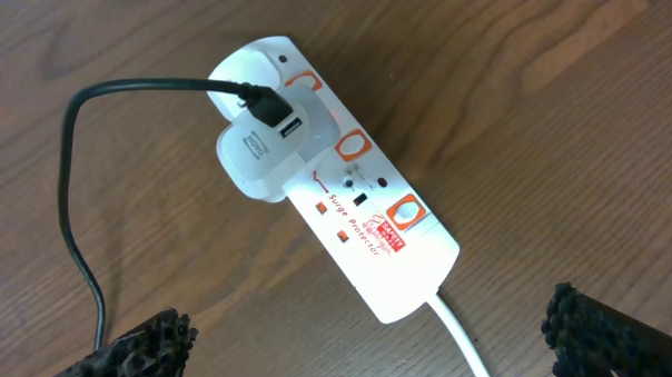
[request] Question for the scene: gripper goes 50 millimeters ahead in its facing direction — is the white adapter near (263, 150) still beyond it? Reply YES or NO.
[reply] YES
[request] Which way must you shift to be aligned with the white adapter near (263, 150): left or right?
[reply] I'd say left.
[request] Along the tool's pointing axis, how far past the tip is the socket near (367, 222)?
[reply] Close to 12.2 centimeters.
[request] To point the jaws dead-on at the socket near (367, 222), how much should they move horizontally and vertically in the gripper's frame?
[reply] The gripper should go 0.8 centimeters right and 3.4 centimeters down.
